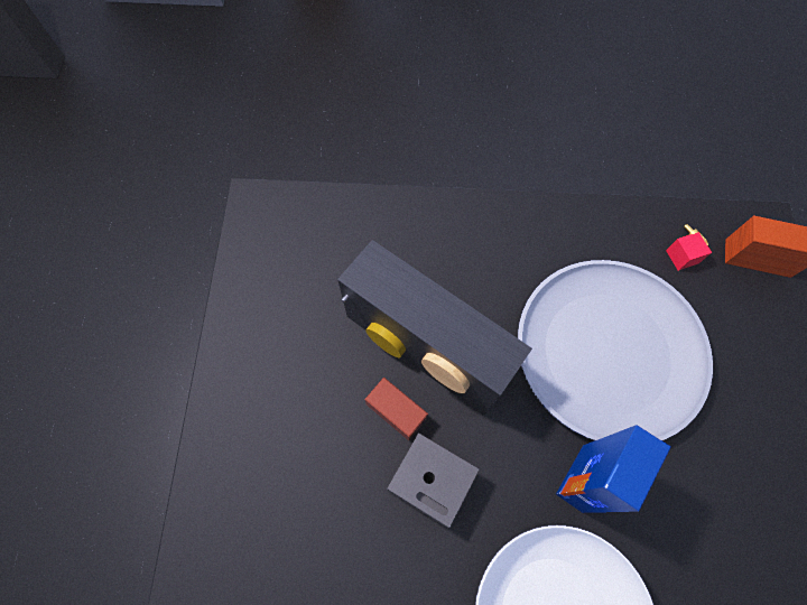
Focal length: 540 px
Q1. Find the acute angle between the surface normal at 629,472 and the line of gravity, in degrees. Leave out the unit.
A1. 0

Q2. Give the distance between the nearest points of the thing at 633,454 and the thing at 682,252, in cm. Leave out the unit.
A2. 23.3

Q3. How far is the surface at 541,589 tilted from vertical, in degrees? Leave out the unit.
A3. 90

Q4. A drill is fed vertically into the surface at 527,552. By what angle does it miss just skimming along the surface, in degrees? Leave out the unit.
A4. 53

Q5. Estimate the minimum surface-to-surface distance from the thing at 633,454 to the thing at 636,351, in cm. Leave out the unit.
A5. 0.4

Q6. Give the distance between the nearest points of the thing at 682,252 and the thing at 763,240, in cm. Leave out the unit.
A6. 2.9

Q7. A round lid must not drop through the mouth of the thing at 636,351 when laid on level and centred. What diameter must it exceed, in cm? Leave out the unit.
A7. 18.9

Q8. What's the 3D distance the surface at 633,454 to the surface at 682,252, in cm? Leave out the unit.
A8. 28.4

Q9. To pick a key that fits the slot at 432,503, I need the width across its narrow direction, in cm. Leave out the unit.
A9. 0.7

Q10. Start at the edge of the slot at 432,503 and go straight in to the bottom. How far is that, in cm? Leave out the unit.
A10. 0.9

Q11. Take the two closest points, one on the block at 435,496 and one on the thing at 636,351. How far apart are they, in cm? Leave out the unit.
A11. 9.2

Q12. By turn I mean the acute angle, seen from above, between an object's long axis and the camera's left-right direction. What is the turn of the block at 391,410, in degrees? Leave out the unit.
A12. 40

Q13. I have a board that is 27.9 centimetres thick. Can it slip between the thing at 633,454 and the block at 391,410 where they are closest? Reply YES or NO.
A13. NO

